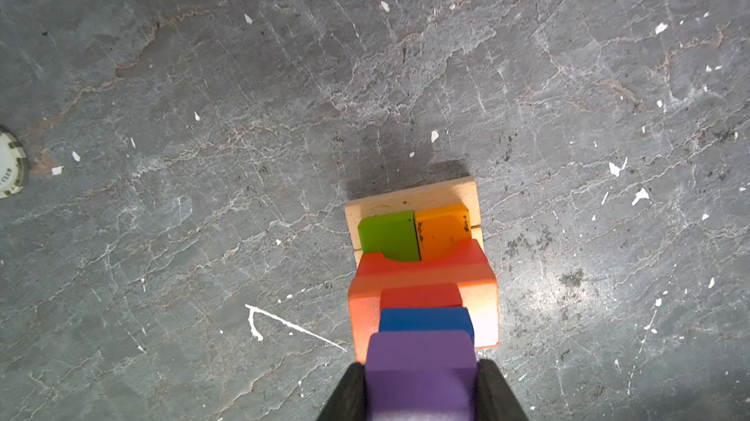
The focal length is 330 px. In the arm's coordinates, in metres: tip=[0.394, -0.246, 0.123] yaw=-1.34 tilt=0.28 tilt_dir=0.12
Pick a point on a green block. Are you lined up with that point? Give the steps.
Green block: at (384, 232)
Where the gripper would land: (418, 385)
Offset right in the image ≈ -0.015 m
Offset up in the image ≈ 0.018 m
Image right, in the arm's axes = (cos(yaw), sin(yaw)) = (cos(-1.34), sin(-1.34)) = (0.229, -0.973)
Image up, in the arm's axes = (-sin(yaw), cos(yaw)) = (0.973, 0.229)
Move = offset right × image right + offset up × image up = -0.015 × (0.229, -0.973) + 0.018 × (0.973, 0.229) = (0.014, 0.019) m
New position = tip + move = (0.394, -0.246) + (0.014, 0.019) = (0.408, -0.227) m
Length of the move = √(0.014² + 0.019²) = 0.024 m
Lined up (within 0.02 m)? 0.024 ≥ 0.02, so no
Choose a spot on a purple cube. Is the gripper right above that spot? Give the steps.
Purple cube: at (420, 370)
Where the gripper would land: (418, 385)
Offset right in the image ≈ 0.000 m
Offset up in the image ≈ 0.011 m
Image right, in the arm's axes = (cos(yaw), sin(yaw)) = (cos(-1.34), sin(-1.34)) = (0.229, -0.973)
Image up, in the arm's axes = (-sin(yaw), cos(yaw)) = (0.973, 0.229)
Move = offset right × image right + offset up × image up = 0.000 × (0.229, -0.973) + 0.011 × (0.973, 0.229) = (0.011, 0.003) m
New position = tip + move = (0.394, -0.246) + (0.011, 0.003) = (0.405, -0.243) m
Length of the move = √(0.011² + 0.003²) = 0.011 m
Lined up (within 0.02 m)? 0.011 < 0.02, so yes
